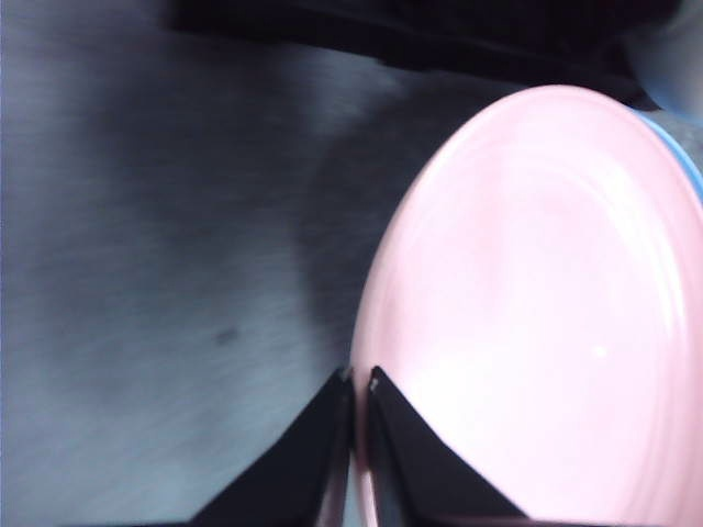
Input: the depth at pixel (598, 324) (centimeters)?
Output: 21.5 cm
Input: Check whether pixel (294, 391) lies at a greater depth than pixel (442, 230). Yes or no?
Output: yes
Input: distance from camera to pixel (190, 22) (centimeters)?
Output: 17.9 cm
